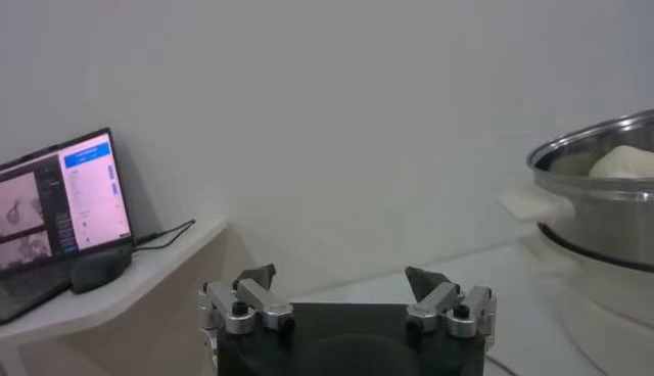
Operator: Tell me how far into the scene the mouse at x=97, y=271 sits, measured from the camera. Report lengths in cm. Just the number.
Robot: 49.5
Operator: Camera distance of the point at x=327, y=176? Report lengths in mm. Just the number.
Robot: 669
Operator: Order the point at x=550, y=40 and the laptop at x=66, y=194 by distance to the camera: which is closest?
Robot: point at x=550, y=40
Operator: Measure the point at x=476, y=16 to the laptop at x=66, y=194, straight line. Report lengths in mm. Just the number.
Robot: 891
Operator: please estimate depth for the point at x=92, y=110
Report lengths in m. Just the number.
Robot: 0.713
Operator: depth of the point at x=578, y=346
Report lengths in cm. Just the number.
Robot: 37.9
